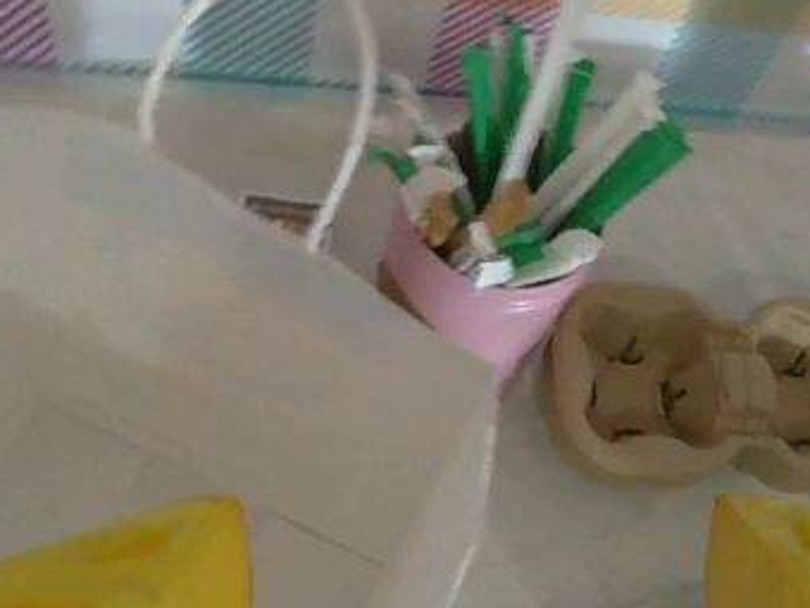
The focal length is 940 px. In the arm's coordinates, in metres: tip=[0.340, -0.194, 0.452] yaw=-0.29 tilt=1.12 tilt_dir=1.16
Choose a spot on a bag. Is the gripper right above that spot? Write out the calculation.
Bag: at (15, 337)
Where the gripper would land: below the picture
Error right in the picture ≈ -0.137 m
Error up in the picture ≈ 0.185 m
Picture right, in the arm's axes = (cos(yaw), sin(yaw)) = (cos(-0.29), sin(-0.29)) = (0.958, -0.286)
Picture up, in the arm's axes = (-sin(yaw), cos(yaw)) = (0.286, 0.958)
Move = error right × picture right + error up × picture up = -0.137 × (0.958, -0.286) + 0.185 × (0.286, 0.958) = (-0.078, 0.216) m
New position = tip + move = (0.340, -0.194) + (-0.078, 0.216) = (0.262, 0.022) m
Length of the move = √((-0.078)² + 0.216²) = 0.230 m
Lined up (within 0.02 m)? 0.230 ≥ 0.02, so no
